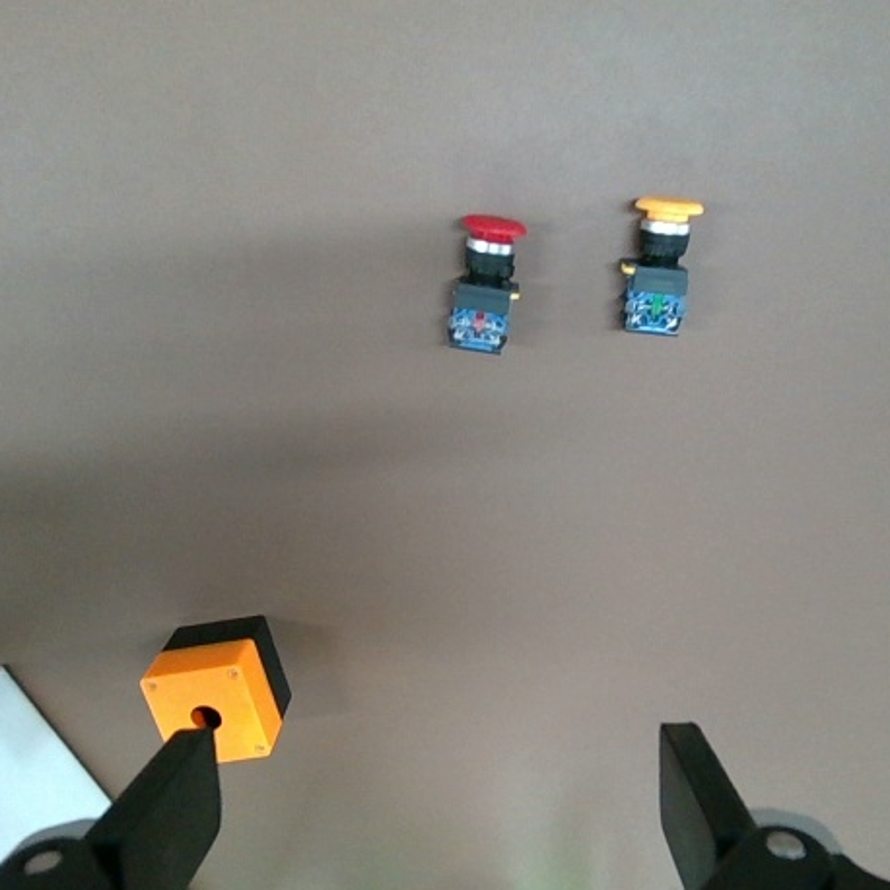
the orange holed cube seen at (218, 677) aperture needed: 9.7 cm
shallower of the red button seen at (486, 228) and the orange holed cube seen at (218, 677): The red button
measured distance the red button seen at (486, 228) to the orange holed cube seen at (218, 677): 34.0 cm
